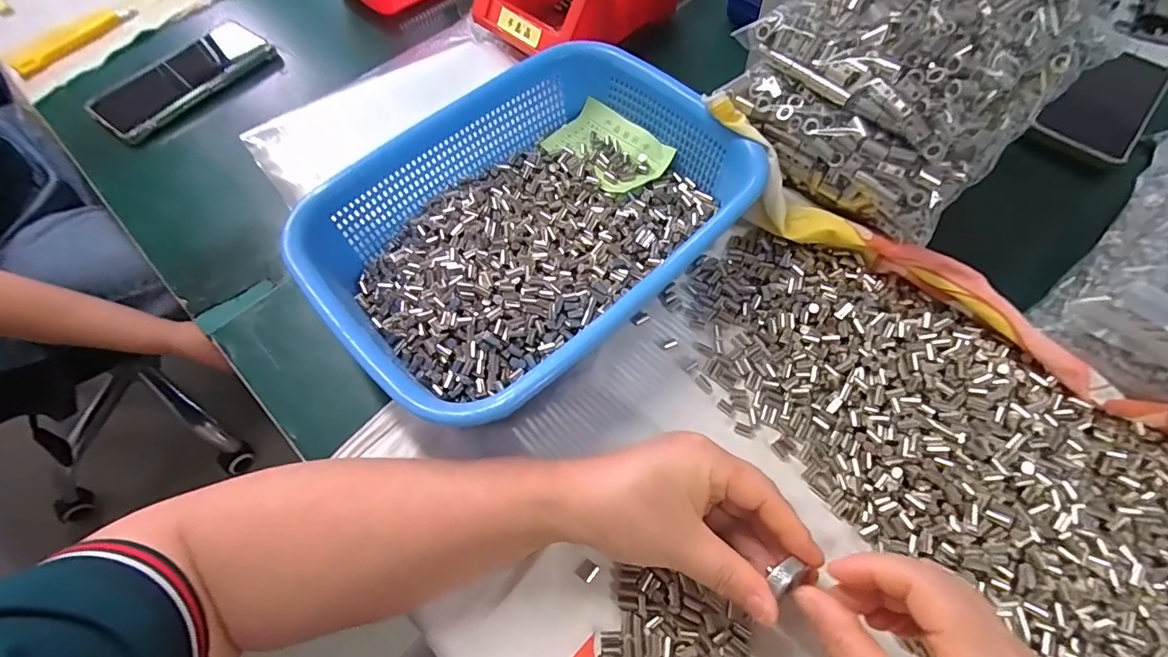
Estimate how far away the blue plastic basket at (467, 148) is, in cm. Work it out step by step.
Edge pixels: (350, 355), (683, 84)
Physical size ~ 30.1 cm
Size in the image = sqrt((683 - 350)**2 + (355 - 84)**2) = 429 px
Focal length ~ 500 px
Depth = focal length * physical size / size in the image = 500 * 30.1 / 429 = 35.1 cm
